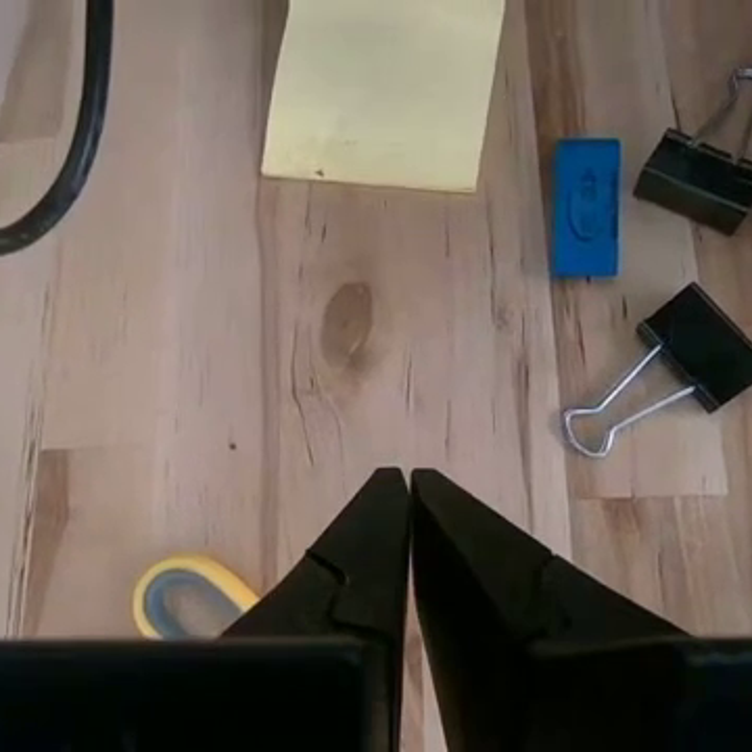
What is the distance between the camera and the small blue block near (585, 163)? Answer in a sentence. The distance from the camera to the small blue block near (585, 163) comes out to 0.214m.
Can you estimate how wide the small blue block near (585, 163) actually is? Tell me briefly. Width-wise, the small blue block near (585, 163) comes in at 0.019m.
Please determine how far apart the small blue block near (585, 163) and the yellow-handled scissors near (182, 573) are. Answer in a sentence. The Euclidean distance from the small blue block near (585, 163) to the yellow-handled scissors near (182, 573) measures 0.179m.
